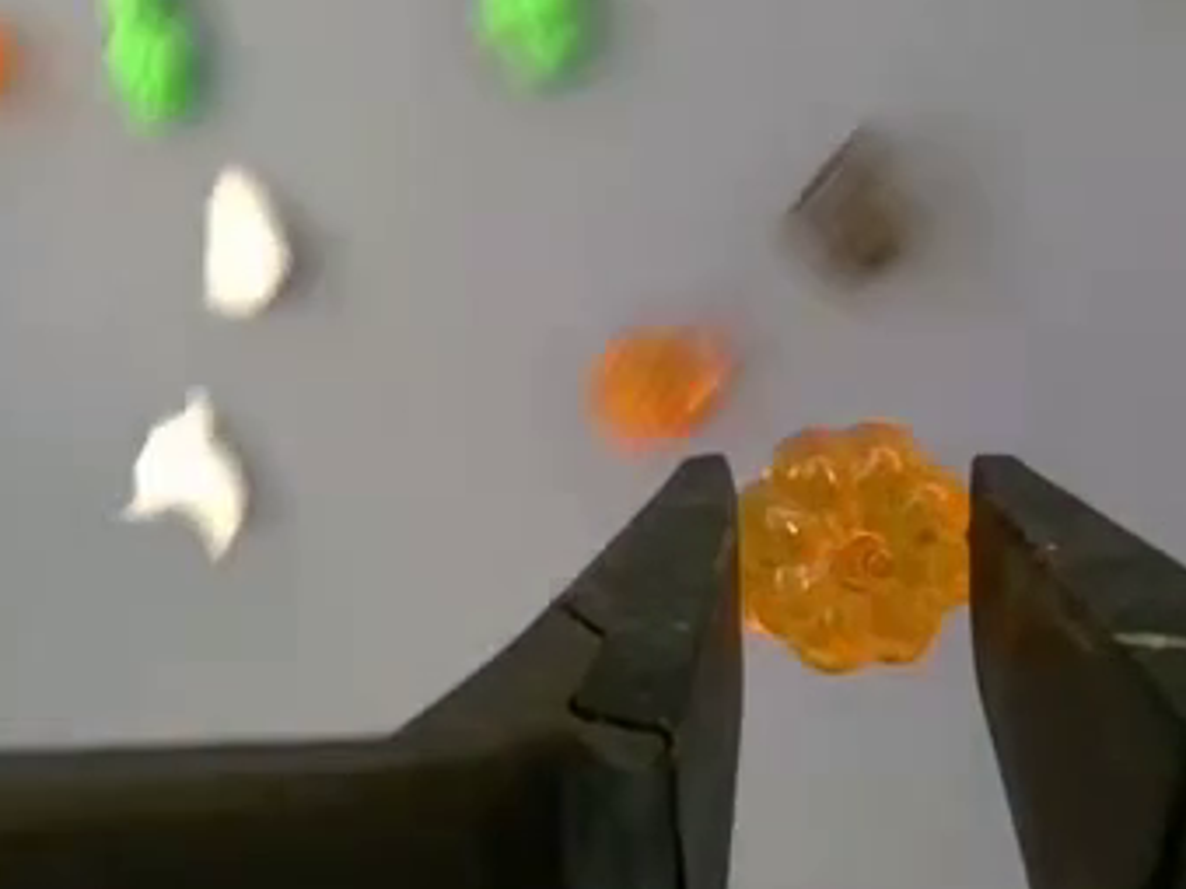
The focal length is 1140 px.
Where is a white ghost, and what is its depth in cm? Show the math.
Pixel: (190, 481)
Edges: (143, 445), (247, 495)
Size in the image = √((247 - 143)² + (495 - 445)²) = 115 px
Real size ≈ 2.9 cm
Distance from the camera = focal length · real size / size in the image = 1140 · 2.9 / 115 = 28.7 cm
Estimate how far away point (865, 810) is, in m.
0.223
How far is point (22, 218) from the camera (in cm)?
29.2
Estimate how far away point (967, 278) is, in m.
0.201
